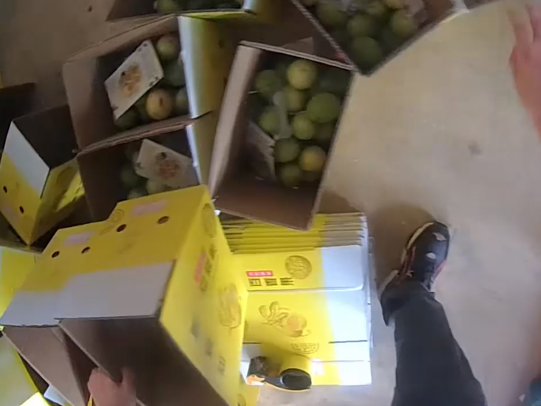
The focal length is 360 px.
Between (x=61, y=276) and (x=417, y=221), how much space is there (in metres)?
0.770

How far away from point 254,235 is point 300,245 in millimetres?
104

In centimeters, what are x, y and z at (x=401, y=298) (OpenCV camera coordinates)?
(27.0, 20.1, 68.7)

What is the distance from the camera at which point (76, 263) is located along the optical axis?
1.739 feet

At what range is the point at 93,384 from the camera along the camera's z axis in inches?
18.38

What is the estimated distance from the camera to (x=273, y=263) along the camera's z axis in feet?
2.445

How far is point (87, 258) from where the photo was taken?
1.719 feet

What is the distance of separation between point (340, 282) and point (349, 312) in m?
0.082

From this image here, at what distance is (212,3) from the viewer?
1.977 feet

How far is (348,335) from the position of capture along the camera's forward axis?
77.9cm

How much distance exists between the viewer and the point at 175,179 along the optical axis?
2.322 ft

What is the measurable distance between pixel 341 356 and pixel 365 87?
63.8 centimetres

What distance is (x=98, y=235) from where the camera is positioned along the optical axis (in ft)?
1.783

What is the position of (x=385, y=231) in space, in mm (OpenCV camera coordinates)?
(275, 69, 819)

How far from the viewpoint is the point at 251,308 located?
0.808 meters

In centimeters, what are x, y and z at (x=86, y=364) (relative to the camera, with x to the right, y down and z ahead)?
(-32.1, 24.6, 48.4)
